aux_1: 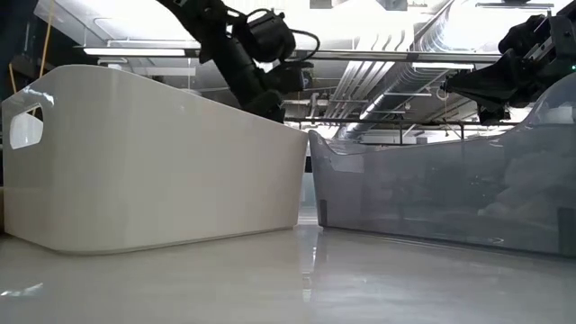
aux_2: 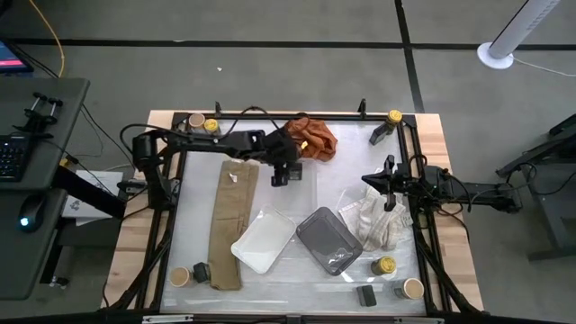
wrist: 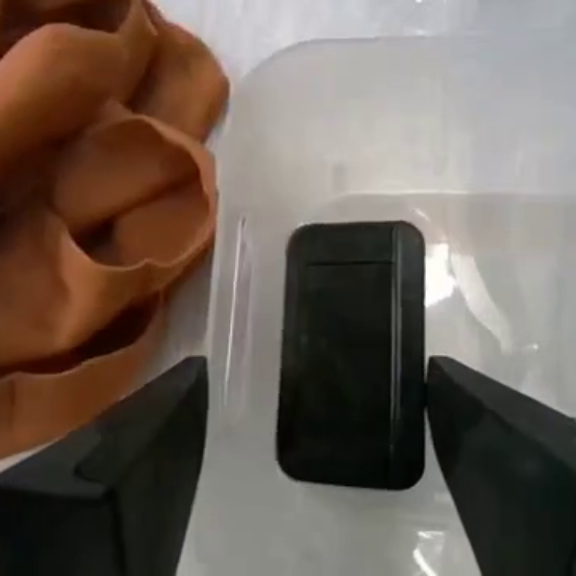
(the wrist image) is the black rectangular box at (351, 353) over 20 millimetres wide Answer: yep
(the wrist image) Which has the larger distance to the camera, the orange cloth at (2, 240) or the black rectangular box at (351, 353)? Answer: The orange cloth, I'd say.
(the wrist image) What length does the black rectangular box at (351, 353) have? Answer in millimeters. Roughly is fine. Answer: around 57 millimetres
